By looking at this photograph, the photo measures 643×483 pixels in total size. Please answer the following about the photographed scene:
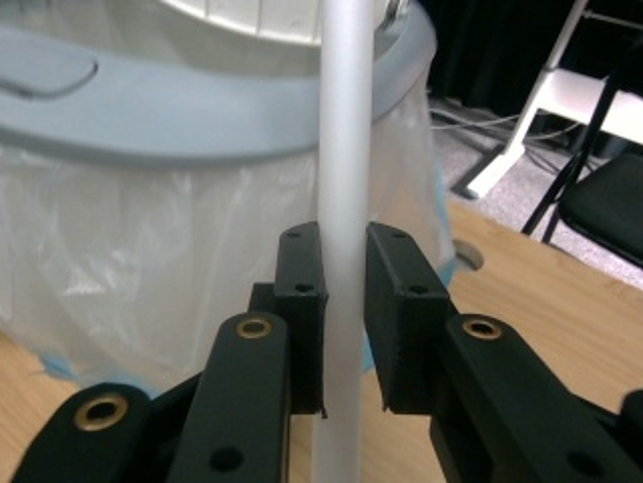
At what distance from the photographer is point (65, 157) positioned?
10.3cm

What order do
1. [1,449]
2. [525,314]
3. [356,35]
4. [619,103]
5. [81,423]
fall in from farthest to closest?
1. [619,103]
2. [525,314]
3. [1,449]
4. [356,35]
5. [81,423]

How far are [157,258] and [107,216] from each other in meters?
0.02

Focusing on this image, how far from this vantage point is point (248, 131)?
0.11 meters

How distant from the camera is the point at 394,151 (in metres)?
0.15

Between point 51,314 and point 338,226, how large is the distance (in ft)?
0.33

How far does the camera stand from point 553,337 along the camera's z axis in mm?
396

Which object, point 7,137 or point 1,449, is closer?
point 7,137

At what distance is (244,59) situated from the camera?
26.5 cm

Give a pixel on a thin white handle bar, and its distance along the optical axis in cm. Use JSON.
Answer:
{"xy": [342, 141], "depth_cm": 10.0}

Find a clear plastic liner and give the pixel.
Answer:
(125, 262)

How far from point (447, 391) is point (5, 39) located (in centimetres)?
14.9

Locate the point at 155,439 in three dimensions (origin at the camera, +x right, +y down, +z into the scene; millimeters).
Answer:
(-23, 28, 59)

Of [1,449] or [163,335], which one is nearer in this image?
[163,335]

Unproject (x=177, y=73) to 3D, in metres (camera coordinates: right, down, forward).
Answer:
(-0.039, -0.046, 0.117)

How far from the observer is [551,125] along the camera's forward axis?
1933 mm

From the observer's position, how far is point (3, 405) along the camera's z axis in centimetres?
28.4

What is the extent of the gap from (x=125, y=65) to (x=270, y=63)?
156 millimetres

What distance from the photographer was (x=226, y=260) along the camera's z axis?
0.12 meters
